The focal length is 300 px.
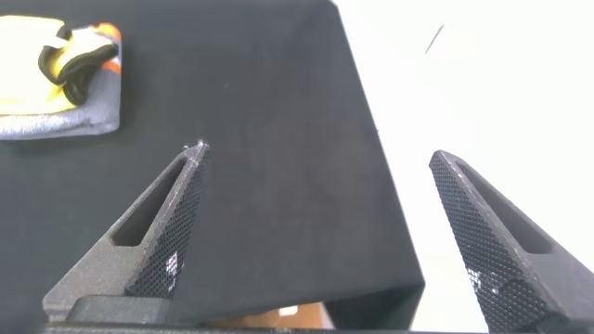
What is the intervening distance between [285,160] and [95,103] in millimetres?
273

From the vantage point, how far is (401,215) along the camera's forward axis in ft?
1.407

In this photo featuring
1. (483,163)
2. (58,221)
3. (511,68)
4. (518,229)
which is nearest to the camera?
(518,229)

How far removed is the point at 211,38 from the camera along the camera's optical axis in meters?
0.546

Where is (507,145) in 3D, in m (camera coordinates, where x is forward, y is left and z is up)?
(0.279, -0.199, 0.024)

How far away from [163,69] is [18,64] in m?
0.184

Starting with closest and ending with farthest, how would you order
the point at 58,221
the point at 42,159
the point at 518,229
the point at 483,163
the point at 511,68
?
the point at 518,229
the point at 511,68
the point at 483,163
the point at 58,221
the point at 42,159

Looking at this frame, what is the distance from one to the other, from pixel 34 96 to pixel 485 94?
53.2 cm

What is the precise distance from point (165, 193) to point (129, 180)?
1.175ft

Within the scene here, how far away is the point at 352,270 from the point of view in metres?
0.388

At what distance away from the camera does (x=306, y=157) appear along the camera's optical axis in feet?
1.494

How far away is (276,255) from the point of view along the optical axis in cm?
38.4

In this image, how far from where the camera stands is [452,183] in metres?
0.113

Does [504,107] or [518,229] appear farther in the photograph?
[504,107]

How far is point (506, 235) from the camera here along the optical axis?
0.085 metres

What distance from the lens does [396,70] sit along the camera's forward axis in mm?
437

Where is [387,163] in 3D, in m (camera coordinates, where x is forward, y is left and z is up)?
(0.466, -0.143, 0.010)

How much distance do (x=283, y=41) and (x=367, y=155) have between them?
27.6 centimetres

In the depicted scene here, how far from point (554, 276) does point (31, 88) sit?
523 millimetres

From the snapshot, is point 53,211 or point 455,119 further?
point 53,211

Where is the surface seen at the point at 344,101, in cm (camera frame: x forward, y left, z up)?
(51.4, -8.5, 11.7)

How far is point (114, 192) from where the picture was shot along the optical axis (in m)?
0.398

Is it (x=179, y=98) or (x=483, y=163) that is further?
(x=179, y=98)
